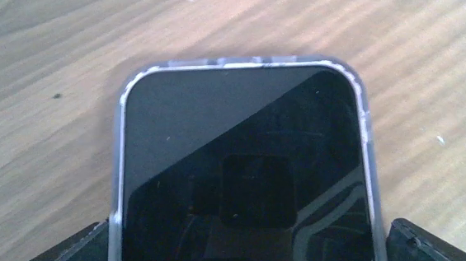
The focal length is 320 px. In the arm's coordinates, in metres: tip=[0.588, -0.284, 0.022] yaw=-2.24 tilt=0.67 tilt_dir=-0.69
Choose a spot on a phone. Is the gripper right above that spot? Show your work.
Phone: pixel (246, 216)
Where the gripper would land: (250, 241)
Error right in the image ≈ -0.001 m
Error up in the image ≈ 0.008 m
Image right, in the arm's axes = (cos(yaw), sin(yaw)) = (cos(-2.24), sin(-2.24)) = (-0.620, -0.784)
Image up, in the arm's axes = (-sin(yaw), cos(yaw)) = (0.784, -0.620)
Move = error right × image right + error up × image up = -0.001 × (-0.620, -0.784) + 0.008 × (0.784, -0.620) = (0.007, -0.004) m
Goal = tip + move = (0.588, -0.284) + (0.007, -0.004) = (0.595, -0.288) m
Distance to move = √(0.007² + (-0.004)²) = 0.008 m
Lined up (within 0.02 m)? 0.008 < 0.02, so yes
